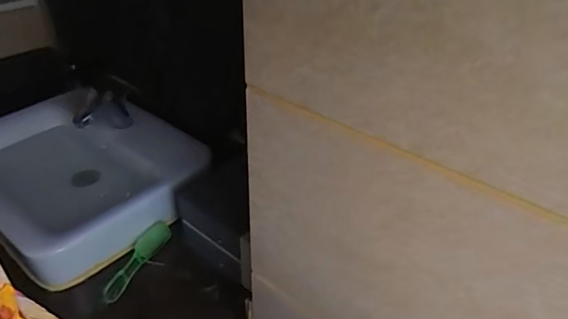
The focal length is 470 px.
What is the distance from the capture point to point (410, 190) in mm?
422

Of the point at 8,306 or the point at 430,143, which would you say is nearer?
the point at 8,306

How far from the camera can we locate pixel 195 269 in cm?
92.1

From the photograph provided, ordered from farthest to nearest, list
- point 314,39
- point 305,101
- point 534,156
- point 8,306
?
1. point 305,101
2. point 314,39
3. point 534,156
4. point 8,306

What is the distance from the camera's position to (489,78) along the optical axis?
1.105 feet

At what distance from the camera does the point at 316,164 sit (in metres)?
0.491

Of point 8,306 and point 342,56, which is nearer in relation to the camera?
point 8,306

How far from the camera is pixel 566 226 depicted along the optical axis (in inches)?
13.63

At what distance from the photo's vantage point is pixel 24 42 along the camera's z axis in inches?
59.70

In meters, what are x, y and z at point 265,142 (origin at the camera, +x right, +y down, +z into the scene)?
(-0.022, -0.020, 0.534)

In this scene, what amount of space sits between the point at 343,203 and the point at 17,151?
0.956 metres

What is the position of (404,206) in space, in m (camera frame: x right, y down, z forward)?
(0.111, 0.044, 0.436)

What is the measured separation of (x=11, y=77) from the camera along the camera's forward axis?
58.88 inches

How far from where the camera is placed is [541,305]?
15.33 inches

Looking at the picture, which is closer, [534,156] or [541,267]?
[534,156]

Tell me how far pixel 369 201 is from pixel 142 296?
1.962 feet

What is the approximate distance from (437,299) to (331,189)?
0.149 metres

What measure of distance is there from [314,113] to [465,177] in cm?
15.6

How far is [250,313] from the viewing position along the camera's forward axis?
760mm

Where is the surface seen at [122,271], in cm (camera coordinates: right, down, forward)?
(-31.5, 22.0, 90.8)

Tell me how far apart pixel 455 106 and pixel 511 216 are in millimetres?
97

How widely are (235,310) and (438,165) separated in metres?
0.568

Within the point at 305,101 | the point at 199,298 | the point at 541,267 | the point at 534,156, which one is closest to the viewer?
the point at 534,156
